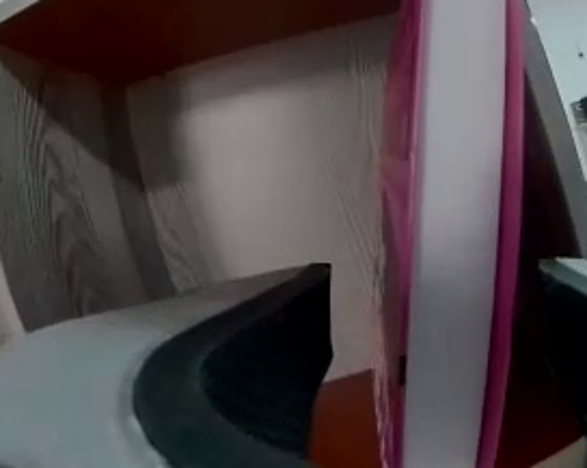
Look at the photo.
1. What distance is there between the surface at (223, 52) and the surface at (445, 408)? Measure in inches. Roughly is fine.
10 inches
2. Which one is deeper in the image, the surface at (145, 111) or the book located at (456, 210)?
the surface at (145, 111)
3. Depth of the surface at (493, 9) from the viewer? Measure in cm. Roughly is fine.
6 centimetres
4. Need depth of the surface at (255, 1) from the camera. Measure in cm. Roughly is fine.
17 centimetres
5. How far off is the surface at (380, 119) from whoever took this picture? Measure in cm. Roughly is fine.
22 centimetres
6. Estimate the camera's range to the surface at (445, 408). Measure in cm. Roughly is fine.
9 centimetres
